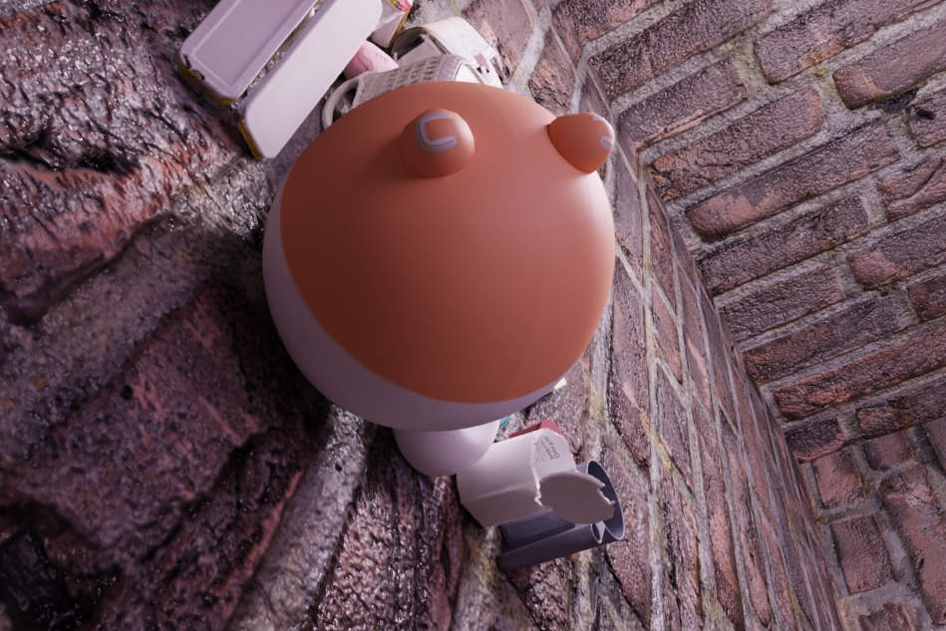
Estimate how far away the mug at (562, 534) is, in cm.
91.2
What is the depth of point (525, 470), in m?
0.802
